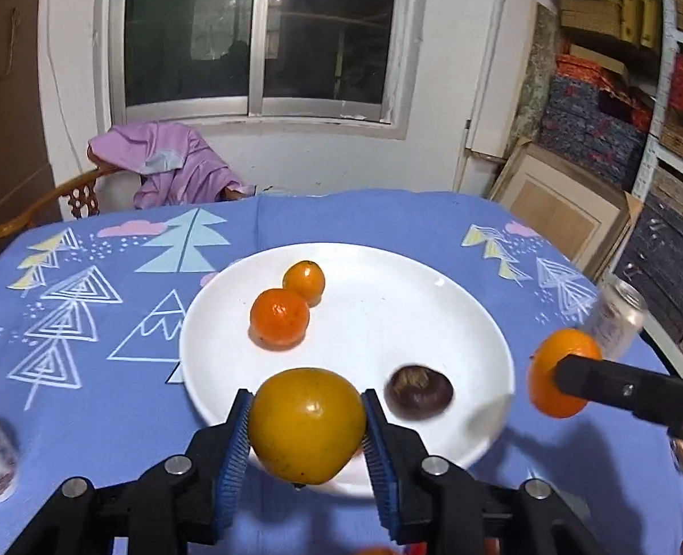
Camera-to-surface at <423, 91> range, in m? 1.238 m
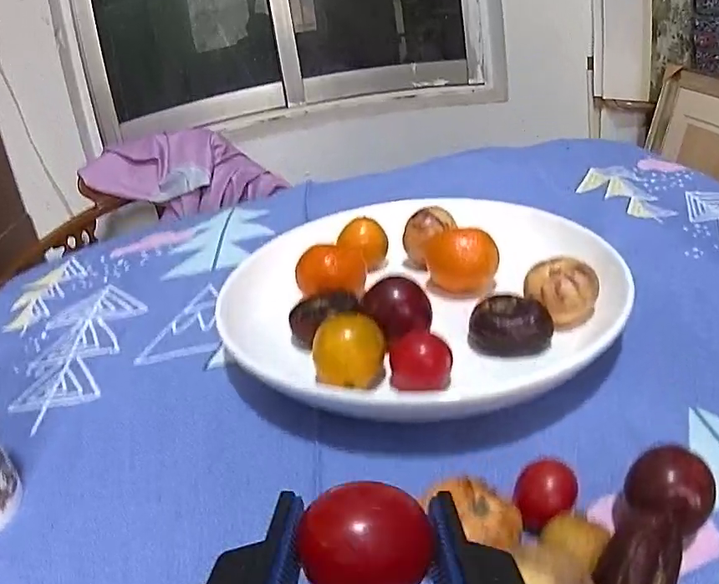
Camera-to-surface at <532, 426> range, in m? 0.234 m
